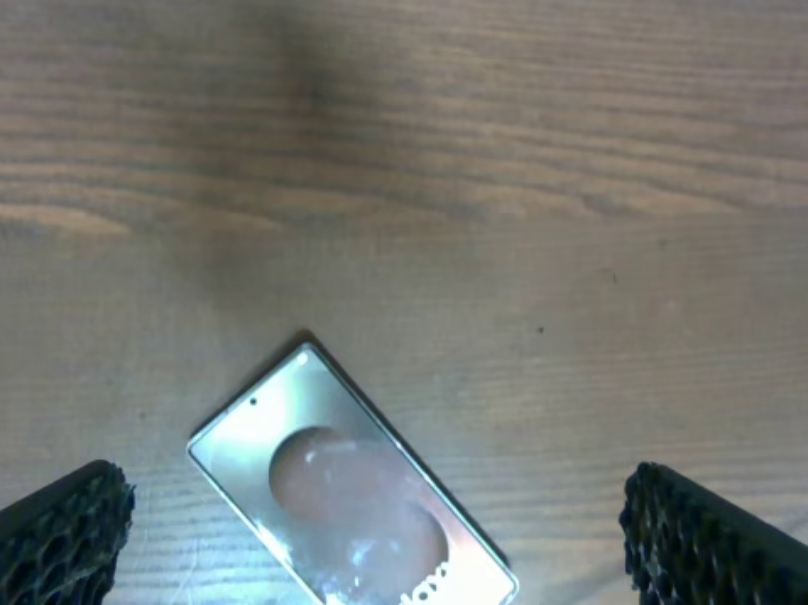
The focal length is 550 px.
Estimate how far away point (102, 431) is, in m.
0.253
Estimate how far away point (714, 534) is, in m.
0.077
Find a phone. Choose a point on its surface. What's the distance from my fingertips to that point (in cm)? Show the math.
Where the fingertips would meet: at (376, 495), depth ≈ 9.5 cm
Phone: at (300, 453), depth ≈ 25.9 cm
Ahead = object depth - fingertip depth = 25.9 - 9.5 = 16.4 cm
Right of the fingertips ≈ -3.8 cm
Down from the fingertips ≈ 3.8 cm
Distance = √(ahead² + right² + down²) = √(16.4² + (-3.8)² + 3.8²) = 17.3 cm
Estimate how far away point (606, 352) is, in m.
0.300
